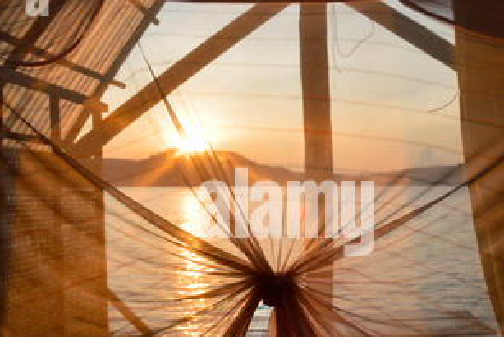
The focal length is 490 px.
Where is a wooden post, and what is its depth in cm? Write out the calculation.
Location: (316, 106)
Edge pixels: (312, 4), (325, 296)
Span in the image = √((325 − 312)² + (296 − 4)²) = 292 px
Real span ≈ 205.1 cm
Distance = focal length × real span / span in the image = 490 × 205.1 / 292 = 344.2 cm
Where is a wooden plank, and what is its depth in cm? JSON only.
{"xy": [176, 76], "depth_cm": 336.4}
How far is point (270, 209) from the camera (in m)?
3.547
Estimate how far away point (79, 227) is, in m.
3.566
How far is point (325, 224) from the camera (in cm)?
350.0
